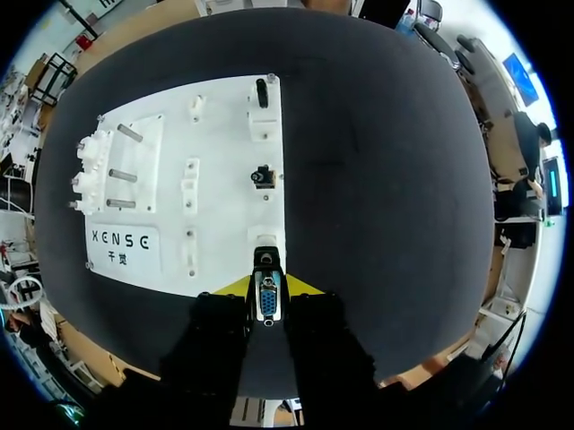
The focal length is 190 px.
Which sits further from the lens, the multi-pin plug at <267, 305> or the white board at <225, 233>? The white board
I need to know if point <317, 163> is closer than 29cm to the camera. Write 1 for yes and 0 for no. 1
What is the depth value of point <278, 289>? Approx. 10.0cm
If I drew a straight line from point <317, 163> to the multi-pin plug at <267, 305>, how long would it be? Approx. 14.9cm
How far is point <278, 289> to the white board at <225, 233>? Approx. 9.7cm
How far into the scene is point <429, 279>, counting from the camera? Approx. 18.9cm
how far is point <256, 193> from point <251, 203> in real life Approx. 1.1cm
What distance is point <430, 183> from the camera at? Approx. 19.4cm
